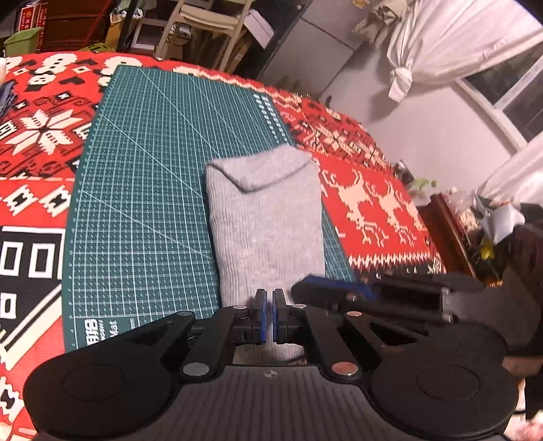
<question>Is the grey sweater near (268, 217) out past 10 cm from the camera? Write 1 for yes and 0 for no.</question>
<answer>1</answer>
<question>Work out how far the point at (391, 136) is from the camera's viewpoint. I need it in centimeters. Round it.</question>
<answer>131</answer>
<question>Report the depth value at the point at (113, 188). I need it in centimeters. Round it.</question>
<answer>20</answer>
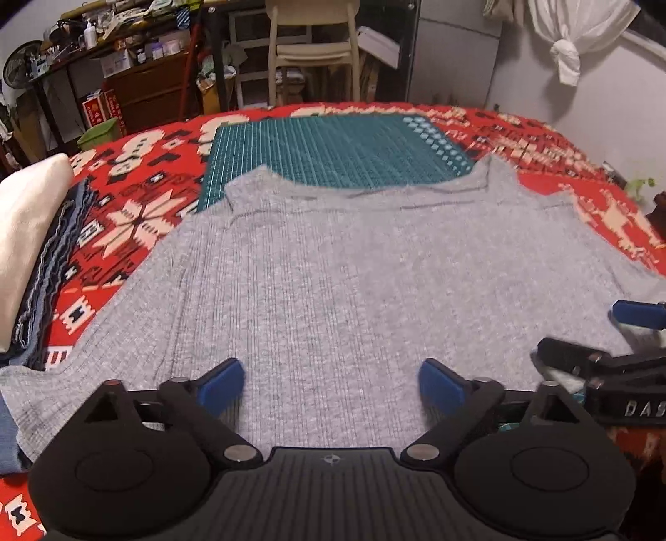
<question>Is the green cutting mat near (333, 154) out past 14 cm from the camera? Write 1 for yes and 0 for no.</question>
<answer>1</answer>
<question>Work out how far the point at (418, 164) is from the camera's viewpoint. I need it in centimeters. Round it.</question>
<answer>30</answer>
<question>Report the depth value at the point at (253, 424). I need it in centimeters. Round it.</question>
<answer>14</answer>
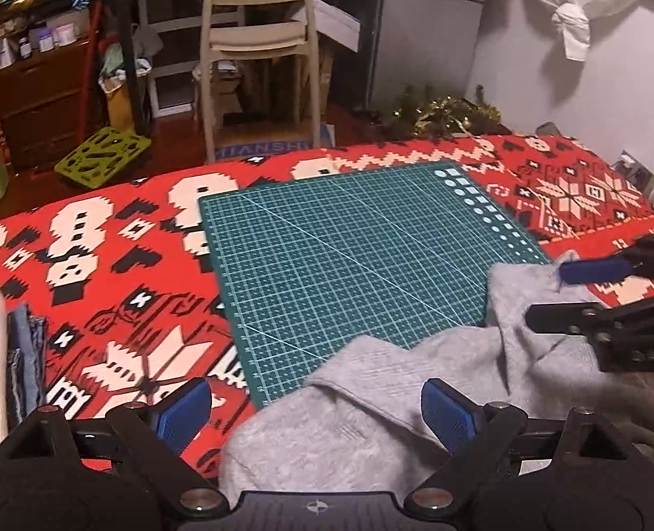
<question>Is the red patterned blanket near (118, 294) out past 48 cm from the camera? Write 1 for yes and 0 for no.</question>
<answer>0</answer>
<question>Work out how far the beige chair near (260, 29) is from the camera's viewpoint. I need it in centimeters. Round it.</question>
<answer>112</answer>
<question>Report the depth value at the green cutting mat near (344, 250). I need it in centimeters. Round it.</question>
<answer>32</answer>
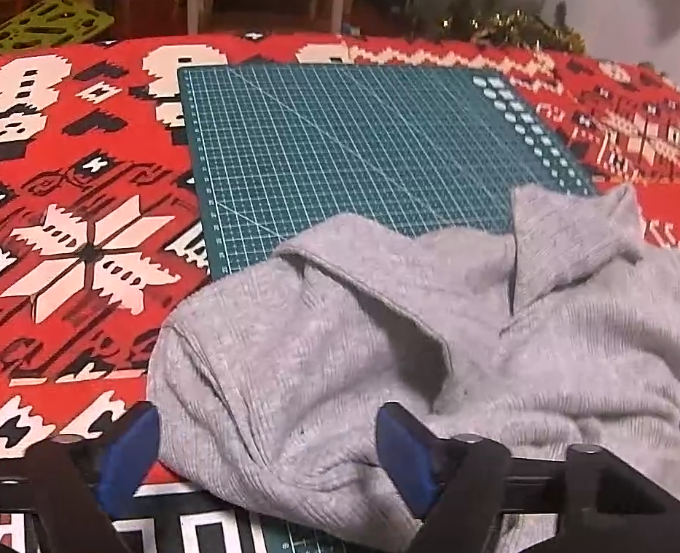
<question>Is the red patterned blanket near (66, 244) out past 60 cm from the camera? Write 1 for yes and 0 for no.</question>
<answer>0</answer>
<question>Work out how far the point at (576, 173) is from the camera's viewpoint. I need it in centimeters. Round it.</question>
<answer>40</answer>
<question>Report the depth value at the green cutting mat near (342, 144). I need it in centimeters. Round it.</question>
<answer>36</answer>
